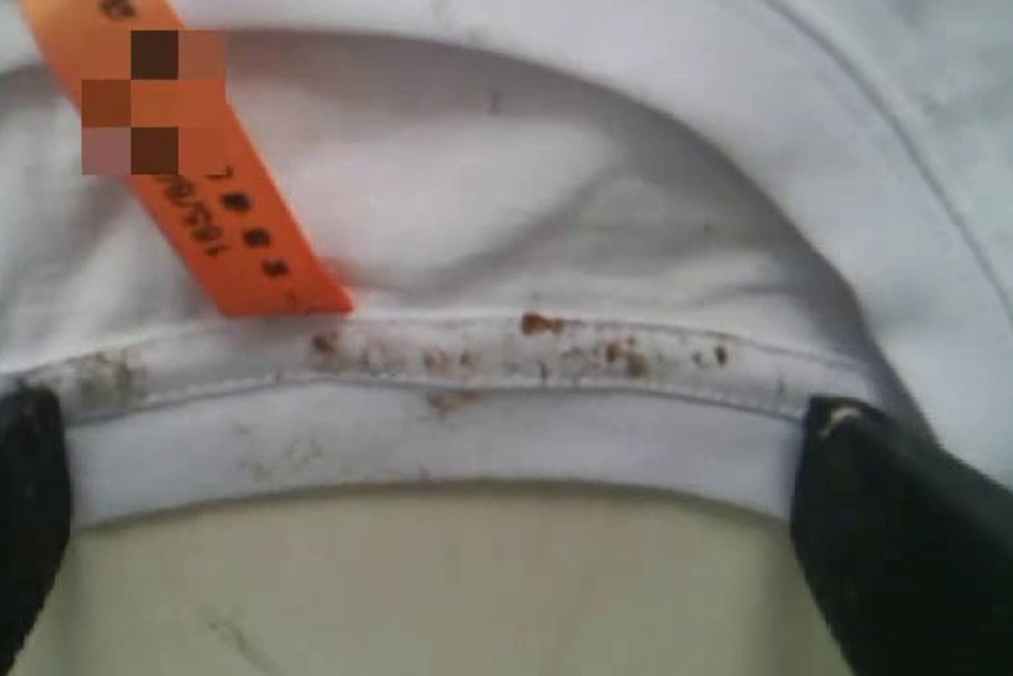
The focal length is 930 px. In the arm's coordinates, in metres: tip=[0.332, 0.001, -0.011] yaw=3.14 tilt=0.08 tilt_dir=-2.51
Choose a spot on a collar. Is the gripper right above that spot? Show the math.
Collar: at (450, 409)
Spot straight below the gripper: (437, 449)
Gap right in the picture ≈ 0.002 m
Gap up in the picture ≈ 0.006 m
Picture right, in the arm's axes = (cos(yaw), sin(yaw)) = (cos(3.14), sin(3.14)) = (-1.000, 0.002)
Picture up, in the arm's axes = (-sin(yaw), cos(yaw)) = (-0.002, -1.000)
Move = gap right · picture right + gap up · picture up = 0.002 · (-1.000, 0.002) + 0.006 · (-0.002, -1.000) = (-0.002, -0.006) m
New position = tip + move = (0.332, 0.001) + (-0.002, -0.006) = (0.330, -0.005) m
Distance to move = √((-0.002)² + (-0.006)²) = 0.006 m
Lined up (within 0.02 m)? 0.006 < 0.02, so yes
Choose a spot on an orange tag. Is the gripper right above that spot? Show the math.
Orange tag: at (175, 133)
Spot straight below the gripper: (437, 449)
Gap right in the picture ≈ -0.028 m
Gap up in the picture ≈ 0.045 m
Picture right, in the arm's axes = (cos(yaw), sin(yaw)) = (cos(3.14), sin(3.14)) = (-1.000, 0.002)
Picture up, in the arm's axes = (-sin(yaw), cos(yaw)) = (-0.002, -1.000)
Move = gap right · picture right + gap up · picture up = -0.028 · (-1.000, 0.002) + 0.045 · (-0.002, -1.000) = (0.028, -0.045) m
New position = tip + move = (0.332, 0.001) + (0.028, -0.045) = (0.360, -0.044) m
Distance to move = √(0.028² + (-0.045)²) = 0.053 m
Lined up (within 0.02 m)? 0.053 ≥ 0.02, so no
